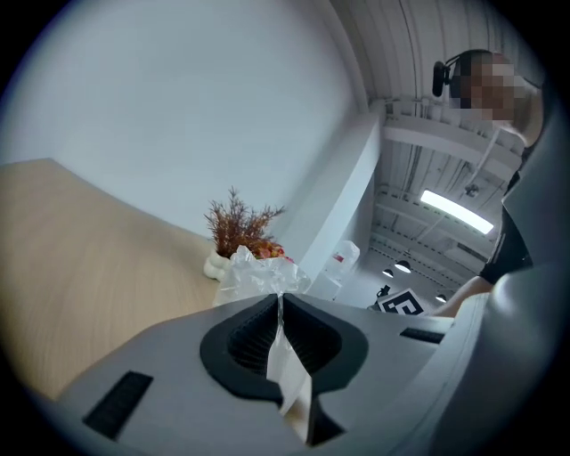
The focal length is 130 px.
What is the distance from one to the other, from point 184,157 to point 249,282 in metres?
0.613

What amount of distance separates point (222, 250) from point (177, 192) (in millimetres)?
375

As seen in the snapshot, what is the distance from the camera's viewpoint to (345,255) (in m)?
1.413

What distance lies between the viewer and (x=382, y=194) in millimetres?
2768

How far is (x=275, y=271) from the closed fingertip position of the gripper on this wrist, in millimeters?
26

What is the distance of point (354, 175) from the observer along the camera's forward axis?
1036 millimetres

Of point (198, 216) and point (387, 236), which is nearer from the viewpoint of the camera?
point (198, 216)

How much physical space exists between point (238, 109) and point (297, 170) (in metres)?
0.560

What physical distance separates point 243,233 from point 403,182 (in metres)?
3.234

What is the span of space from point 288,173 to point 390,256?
5125 millimetres

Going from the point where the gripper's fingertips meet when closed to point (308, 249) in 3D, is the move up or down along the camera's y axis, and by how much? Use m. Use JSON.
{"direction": "down", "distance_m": 0.118}

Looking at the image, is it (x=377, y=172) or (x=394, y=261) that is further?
(x=394, y=261)

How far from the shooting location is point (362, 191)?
1336 millimetres

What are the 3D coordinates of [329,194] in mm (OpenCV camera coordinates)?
(358, -247, 1013)

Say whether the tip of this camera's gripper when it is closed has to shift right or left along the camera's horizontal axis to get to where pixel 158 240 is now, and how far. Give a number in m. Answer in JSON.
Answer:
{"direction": "left", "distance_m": 0.405}

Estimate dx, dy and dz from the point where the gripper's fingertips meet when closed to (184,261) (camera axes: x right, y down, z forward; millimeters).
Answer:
(-309, 55, 239)

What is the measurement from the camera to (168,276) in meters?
0.252

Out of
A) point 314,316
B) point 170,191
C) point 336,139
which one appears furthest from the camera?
point 336,139

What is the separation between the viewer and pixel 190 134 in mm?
429

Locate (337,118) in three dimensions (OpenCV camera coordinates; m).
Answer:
(0.510, -1.005, 1.014)

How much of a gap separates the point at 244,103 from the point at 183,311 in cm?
82.6

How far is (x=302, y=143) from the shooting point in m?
0.868

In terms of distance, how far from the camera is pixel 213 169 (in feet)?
1.848

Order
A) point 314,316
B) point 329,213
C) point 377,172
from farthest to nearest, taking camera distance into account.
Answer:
point 377,172 > point 329,213 > point 314,316

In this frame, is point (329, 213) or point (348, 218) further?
point (348, 218)

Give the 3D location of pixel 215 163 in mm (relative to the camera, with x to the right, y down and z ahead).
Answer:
(-320, -292, 556)

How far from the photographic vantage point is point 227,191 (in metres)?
0.656
